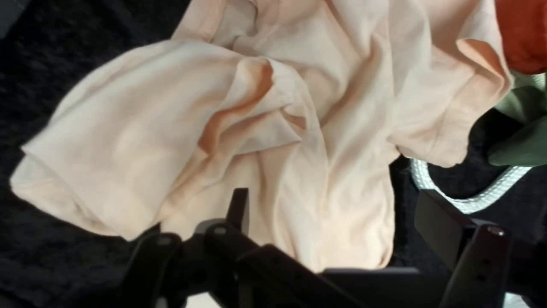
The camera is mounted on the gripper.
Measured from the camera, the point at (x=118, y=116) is seven inches away.
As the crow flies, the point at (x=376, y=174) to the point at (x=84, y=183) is eight inches.
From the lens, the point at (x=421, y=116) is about nine inches away.
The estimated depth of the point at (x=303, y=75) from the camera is eight inches.
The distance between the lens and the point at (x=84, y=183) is seven inches.
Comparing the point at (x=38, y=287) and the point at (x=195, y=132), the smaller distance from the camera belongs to the point at (x=195, y=132).
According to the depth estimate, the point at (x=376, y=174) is ten inches from the camera.
